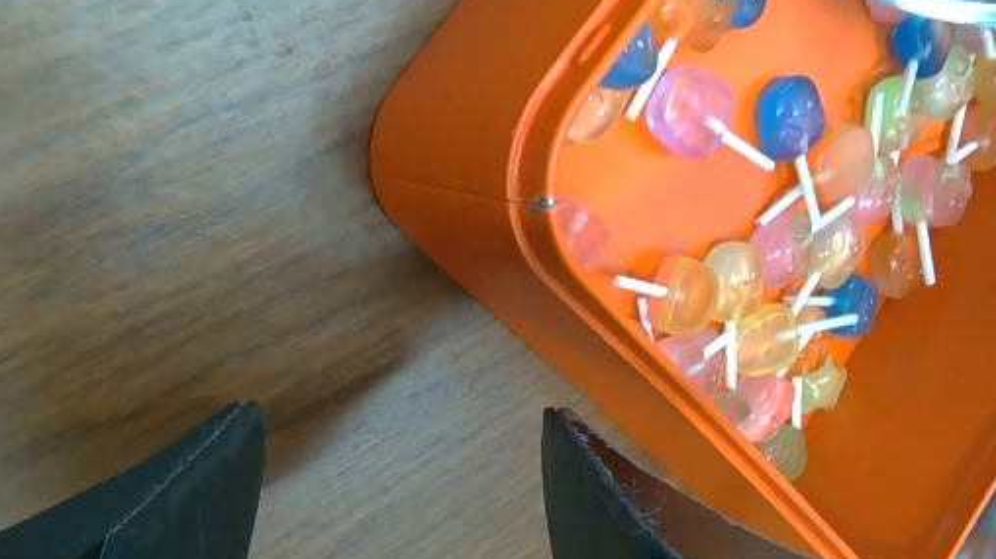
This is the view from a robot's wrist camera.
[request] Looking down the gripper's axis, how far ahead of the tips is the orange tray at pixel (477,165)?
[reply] 1.3 cm.
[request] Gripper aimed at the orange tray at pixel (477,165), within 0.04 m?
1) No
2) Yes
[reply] 1
